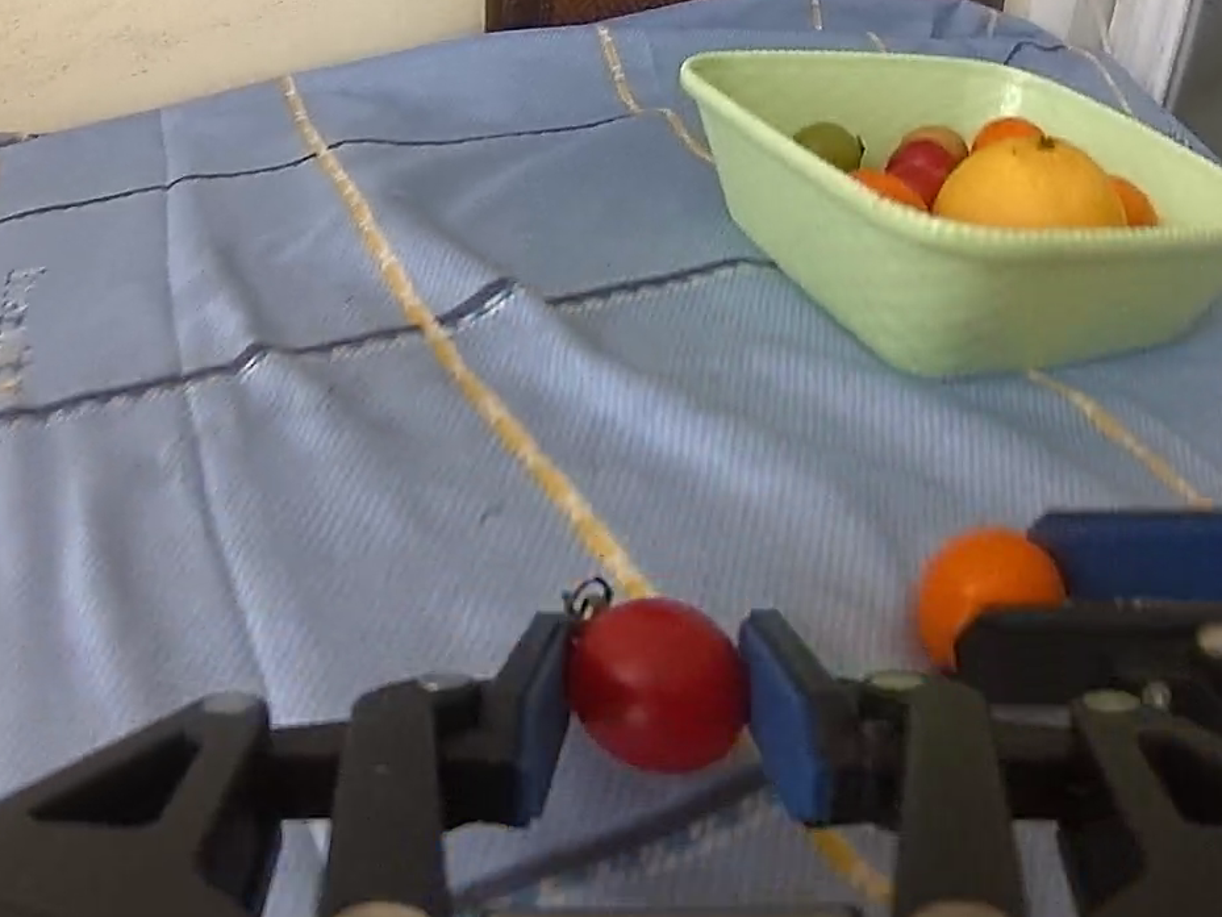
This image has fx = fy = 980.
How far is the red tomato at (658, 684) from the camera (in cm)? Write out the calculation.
Physical size ≈ 2.6 cm
Opposite edges: (658, 597), (658, 774)
Size in pixels = 774 − 597 = 177 px
Distance from the camera = focal length × physical size / size in pixels = 980 × 2.6 / 177 = 14.4 cm
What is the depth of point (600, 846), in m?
0.147
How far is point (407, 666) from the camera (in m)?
0.173
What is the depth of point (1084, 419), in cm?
26.3
